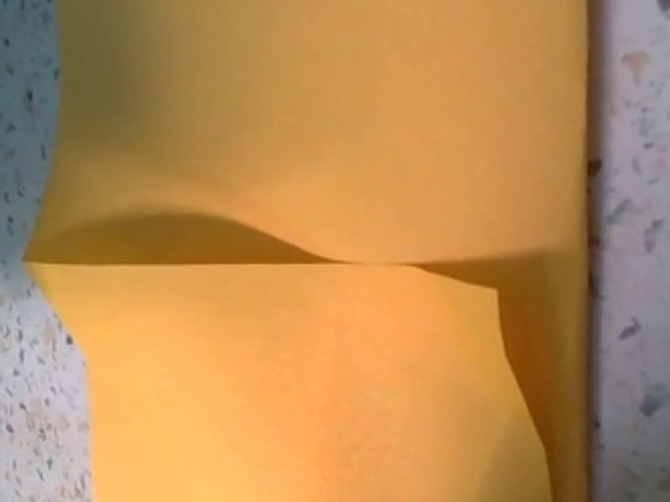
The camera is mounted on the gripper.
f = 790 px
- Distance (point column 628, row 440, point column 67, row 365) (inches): 4
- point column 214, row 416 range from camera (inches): 5
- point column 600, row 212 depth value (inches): 3
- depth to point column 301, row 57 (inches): 4
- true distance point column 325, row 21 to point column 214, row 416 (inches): 2
